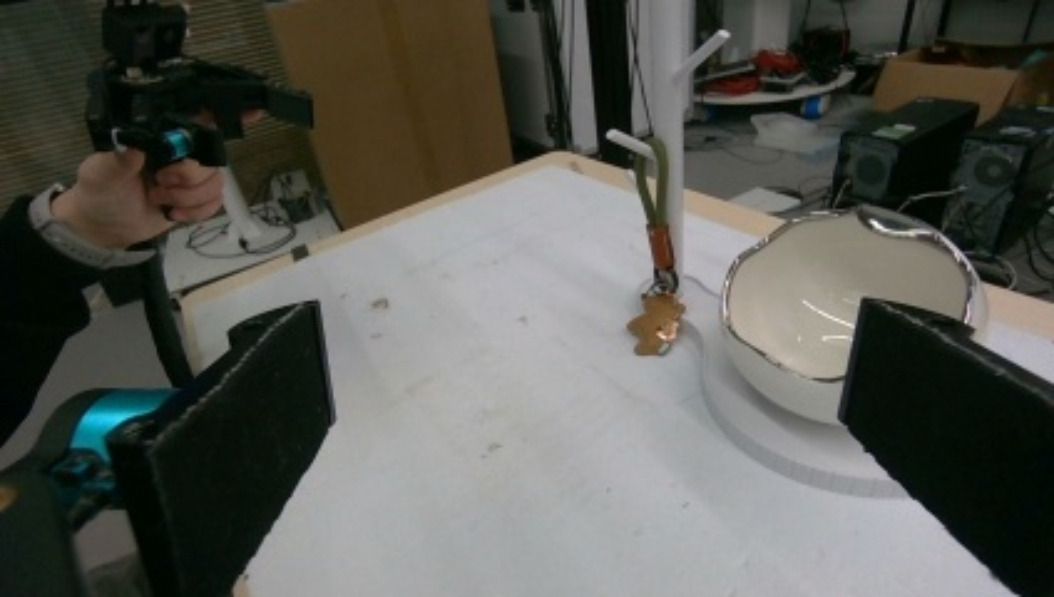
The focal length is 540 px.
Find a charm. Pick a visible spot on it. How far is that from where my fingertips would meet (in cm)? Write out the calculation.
Where the fingertips would meet: at (568, 329), depth: about 11.2 cm
Charm: at (652, 327), depth: about 42.5 cm
Forward = object depth - fingertip depth = 42.5 - 11.2 = 31.3 cm
Right of the fingertips: about 9.0 cm
Down from the fingertips: about 1.6 cm
Straight-line distance = sqrt(forward^2 + right^2 + down^2) = sqrt(31.3^2 + 9.0^2 + 1.6^2) = 32.6 cm
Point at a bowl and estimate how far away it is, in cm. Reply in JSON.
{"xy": [843, 254], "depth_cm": 34.2}
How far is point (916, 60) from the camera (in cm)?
235.3
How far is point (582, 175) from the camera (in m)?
0.745
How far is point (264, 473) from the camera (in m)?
0.070
